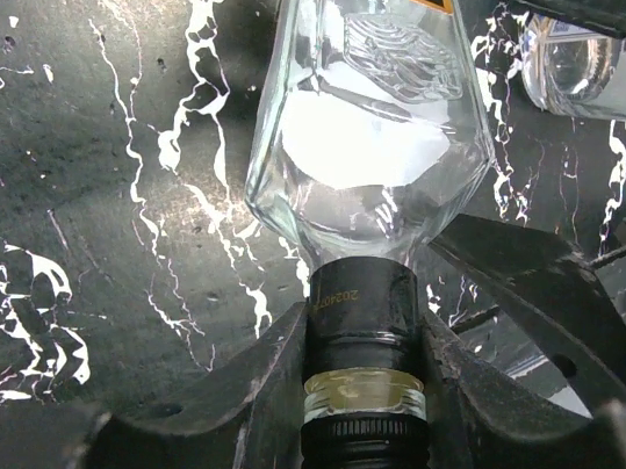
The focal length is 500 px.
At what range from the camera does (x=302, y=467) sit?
110mm

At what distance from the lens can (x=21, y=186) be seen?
262mm

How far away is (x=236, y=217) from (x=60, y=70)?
0.373 feet

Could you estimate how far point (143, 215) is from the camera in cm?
28.7

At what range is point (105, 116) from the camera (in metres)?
0.267

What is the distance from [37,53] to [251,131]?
107mm

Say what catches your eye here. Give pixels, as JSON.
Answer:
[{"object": "clear bottle", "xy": [371, 114]}]

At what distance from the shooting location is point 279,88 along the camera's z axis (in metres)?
0.141

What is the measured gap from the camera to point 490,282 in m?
0.171

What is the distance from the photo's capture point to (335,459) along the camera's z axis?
103 mm

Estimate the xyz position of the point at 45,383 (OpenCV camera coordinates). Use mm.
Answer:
(-146, 82, 291)

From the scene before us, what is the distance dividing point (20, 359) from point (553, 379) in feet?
1.447

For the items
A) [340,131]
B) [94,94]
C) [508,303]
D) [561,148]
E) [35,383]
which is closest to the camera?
[340,131]

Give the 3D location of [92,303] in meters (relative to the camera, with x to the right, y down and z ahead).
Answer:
(-0.119, 0.038, 0.289)

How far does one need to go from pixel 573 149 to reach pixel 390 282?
0.352m

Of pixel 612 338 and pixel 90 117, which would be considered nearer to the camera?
pixel 612 338

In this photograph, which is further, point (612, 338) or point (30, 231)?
point (30, 231)

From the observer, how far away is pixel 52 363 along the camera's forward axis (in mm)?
290
